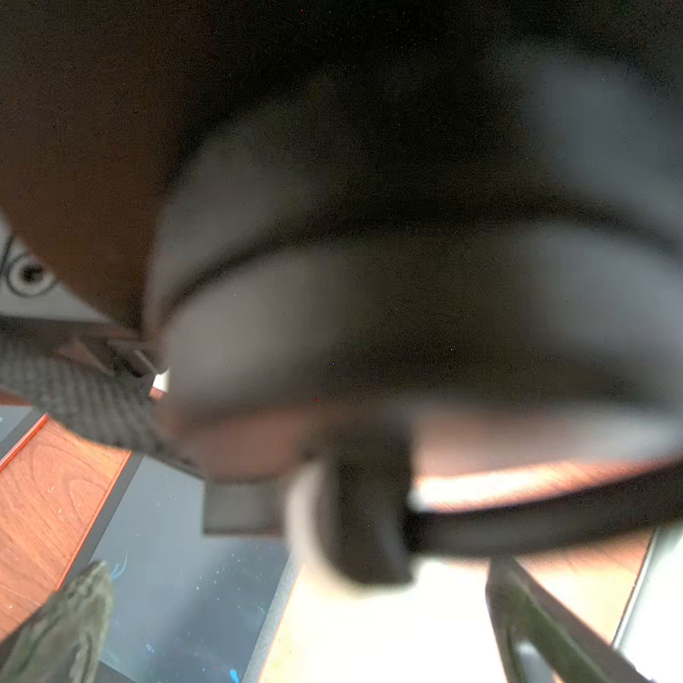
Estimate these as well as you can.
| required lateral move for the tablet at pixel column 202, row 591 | Left |
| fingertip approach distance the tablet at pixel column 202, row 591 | 9 cm |
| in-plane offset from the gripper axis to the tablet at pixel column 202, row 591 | Left: 6 cm, then down: 15 cm |
